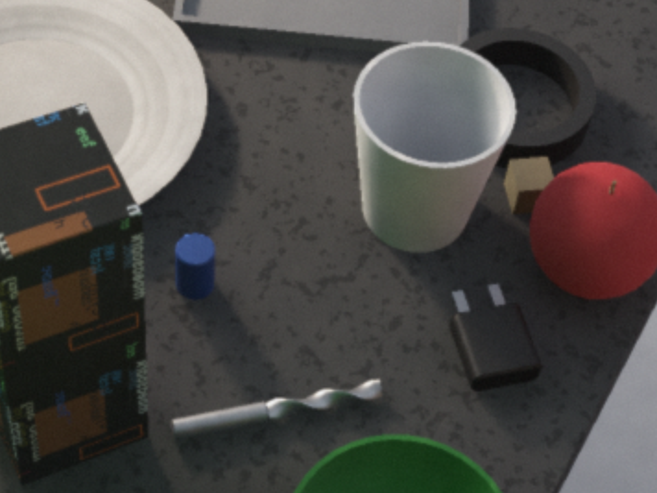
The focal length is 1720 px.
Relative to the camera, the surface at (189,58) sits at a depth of 107.4 cm.
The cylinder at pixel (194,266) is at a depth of 96.6 cm.
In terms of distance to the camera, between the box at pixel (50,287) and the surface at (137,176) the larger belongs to the surface at (137,176).
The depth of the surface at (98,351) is 84.9 cm.
